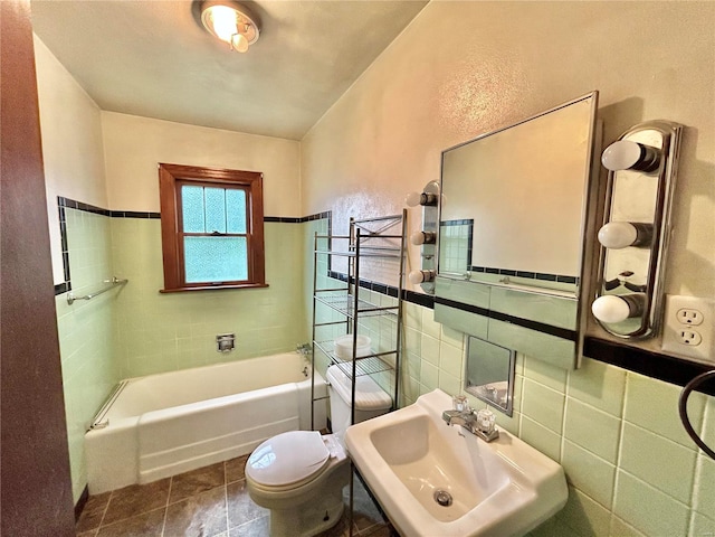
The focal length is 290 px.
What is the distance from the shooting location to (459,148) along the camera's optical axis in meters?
1.08

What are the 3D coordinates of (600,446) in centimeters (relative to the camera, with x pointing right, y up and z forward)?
(62, -46, 74)

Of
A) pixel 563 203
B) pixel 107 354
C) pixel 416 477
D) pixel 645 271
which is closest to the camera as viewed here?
pixel 645 271

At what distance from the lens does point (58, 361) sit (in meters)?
0.57

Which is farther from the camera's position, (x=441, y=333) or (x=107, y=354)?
(x=107, y=354)

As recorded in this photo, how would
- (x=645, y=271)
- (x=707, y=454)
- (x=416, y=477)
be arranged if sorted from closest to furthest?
(x=707, y=454) < (x=645, y=271) < (x=416, y=477)

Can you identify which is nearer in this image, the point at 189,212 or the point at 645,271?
the point at 645,271

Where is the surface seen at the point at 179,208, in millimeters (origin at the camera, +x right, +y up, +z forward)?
(-1517, 509, 2459)

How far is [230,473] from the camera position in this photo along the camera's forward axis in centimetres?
190

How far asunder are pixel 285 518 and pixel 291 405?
0.82 m

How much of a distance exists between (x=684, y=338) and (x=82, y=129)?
2.94 meters

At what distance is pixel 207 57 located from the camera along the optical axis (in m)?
1.53

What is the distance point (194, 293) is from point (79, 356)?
0.92 metres

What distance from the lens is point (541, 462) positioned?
829 mm

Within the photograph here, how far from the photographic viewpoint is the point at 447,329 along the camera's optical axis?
1.19 metres

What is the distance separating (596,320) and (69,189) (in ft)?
8.25

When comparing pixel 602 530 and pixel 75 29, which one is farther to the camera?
pixel 75 29

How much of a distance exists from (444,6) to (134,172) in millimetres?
2431

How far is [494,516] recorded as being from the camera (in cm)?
71

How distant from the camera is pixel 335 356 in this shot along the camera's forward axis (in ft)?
5.73

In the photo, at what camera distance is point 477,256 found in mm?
1060

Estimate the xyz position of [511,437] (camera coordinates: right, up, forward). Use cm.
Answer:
(49, -54, 93)

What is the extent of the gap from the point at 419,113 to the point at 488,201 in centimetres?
57
